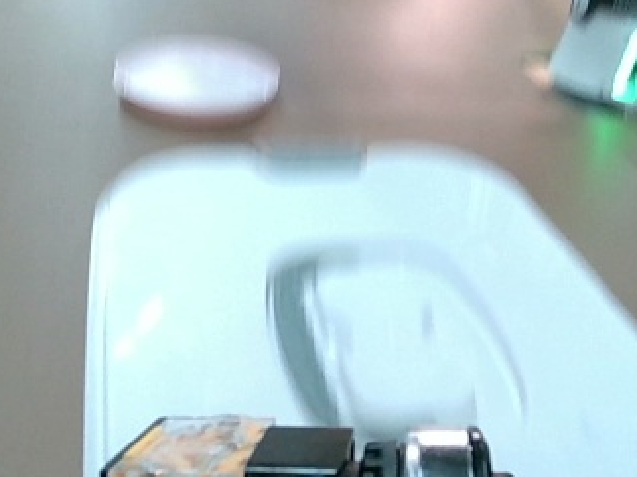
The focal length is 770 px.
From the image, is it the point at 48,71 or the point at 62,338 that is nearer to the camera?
the point at 62,338

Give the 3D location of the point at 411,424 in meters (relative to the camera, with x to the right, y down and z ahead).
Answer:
(0.059, 0.117, 0.482)

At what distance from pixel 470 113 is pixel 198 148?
1.152 feet

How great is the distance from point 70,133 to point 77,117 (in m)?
0.039

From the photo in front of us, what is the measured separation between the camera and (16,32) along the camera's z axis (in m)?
1.032

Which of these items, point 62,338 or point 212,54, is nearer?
point 62,338

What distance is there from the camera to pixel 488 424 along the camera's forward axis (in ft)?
1.606

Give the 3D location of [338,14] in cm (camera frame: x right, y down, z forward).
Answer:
(3.3, -36.5, 123.6)

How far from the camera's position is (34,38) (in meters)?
1.017

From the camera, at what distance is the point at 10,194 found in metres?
0.685

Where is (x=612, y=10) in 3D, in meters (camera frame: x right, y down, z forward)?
(0.379, -0.294, 0.958)

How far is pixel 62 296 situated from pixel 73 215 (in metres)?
0.114

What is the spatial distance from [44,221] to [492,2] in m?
1.016

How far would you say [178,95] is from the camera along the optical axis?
2.883 feet

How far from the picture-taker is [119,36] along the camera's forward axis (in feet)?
3.461

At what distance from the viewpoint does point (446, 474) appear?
5.24 inches

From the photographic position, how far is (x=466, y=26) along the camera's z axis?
4.109 feet

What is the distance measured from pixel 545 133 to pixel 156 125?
1.487 feet

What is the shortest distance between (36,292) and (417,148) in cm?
43.3

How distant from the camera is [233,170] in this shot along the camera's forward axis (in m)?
0.754
